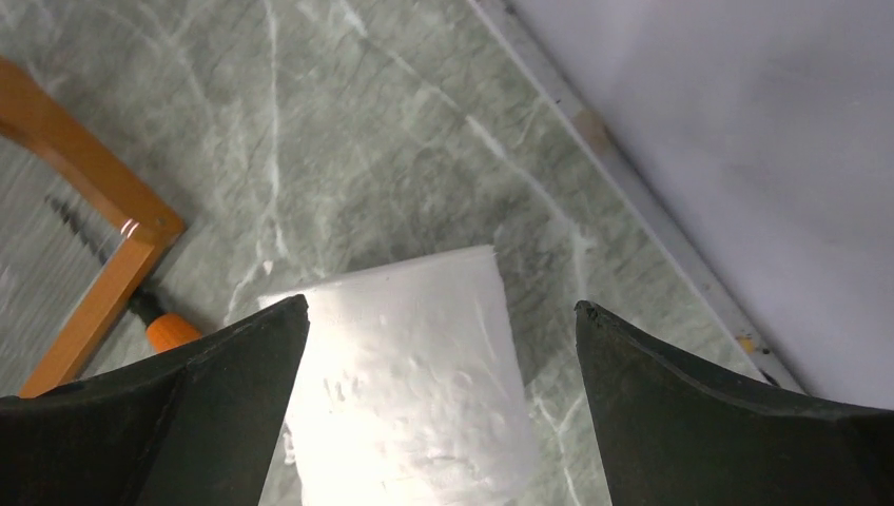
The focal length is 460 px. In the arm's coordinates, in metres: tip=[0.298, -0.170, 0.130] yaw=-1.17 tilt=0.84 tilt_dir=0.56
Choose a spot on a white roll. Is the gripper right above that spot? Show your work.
White roll: at (408, 421)
Spot straight below the gripper: (442, 305)
Gap right in the picture: about -0.012 m
Gap up in the picture: about -0.041 m
Picture right, in the arm's axes = (cos(yaw), sin(yaw)) = (cos(-1.17), sin(-1.17)) = (0.390, -0.921)
Picture up, in the arm's axes = (-sin(yaw), cos(yaw)) = (0.921, 0.390)
Move = gap right * picture right + gap up * picture up = -0.012 * (0.390, -0.921) + (-0.041) * (0.921, 0.390) = (-0.042, -0.005) m
New position = tip + move = (0.298, -0.170) + (-0.042, -0.005) = (0.256, -0.175) m
Distance to move = sqrt((-0.042)^2 + (-0.005)^2) = 0.042 m
Lined up (within 0.02 m)? 0.042 >= 0.02, so no
